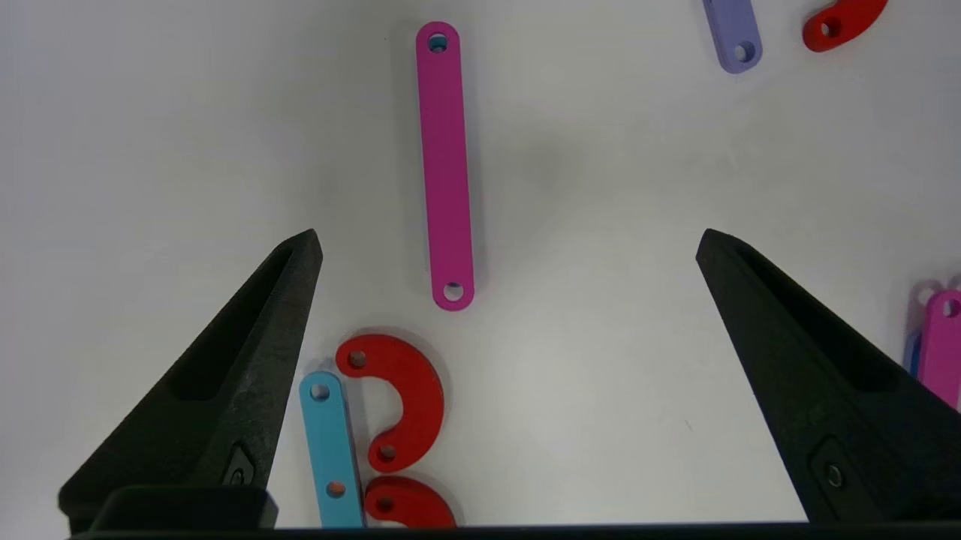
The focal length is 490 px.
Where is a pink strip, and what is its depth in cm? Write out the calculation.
Position in the image: (438, 62)
Edges: (423, 167), (466, 164)
Size in the image = √((466 - 423)² + (167 - 164)²) = 43 px
Actual size ≈ 1.9 cm
Distance = focal length × actual size / size in the image = 490 × 1.9 / 43 = 21.7 cm
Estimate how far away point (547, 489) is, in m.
0.254
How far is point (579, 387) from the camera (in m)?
0.249
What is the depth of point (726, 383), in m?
0.252
